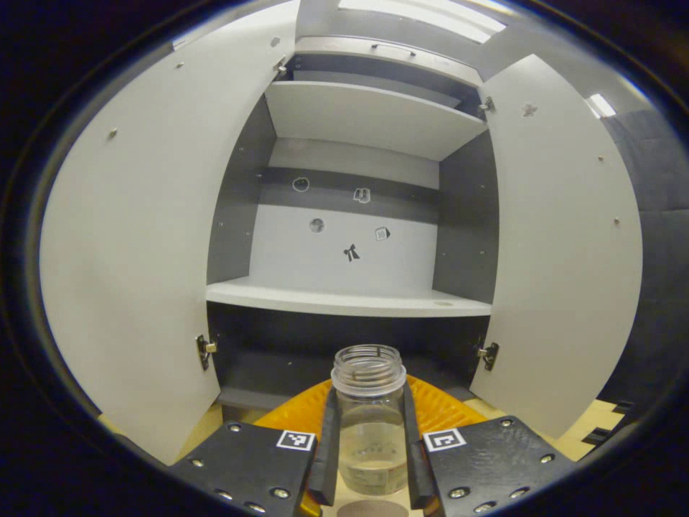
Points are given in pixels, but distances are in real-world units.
distance from the spot at pixel [430, 258] to the spot at pixel [458, 239]? They're about 12.7 cm apart.
Say the depth of the spot at pixel [430, 258]. The depth is 61.5 cm.
Estimate the extra distance from the camera to the spot at pixel [209, 379] compared with the spot at pixel [174, 278]. The spot at pixel [209, 379] is farther by 5.3 cm.
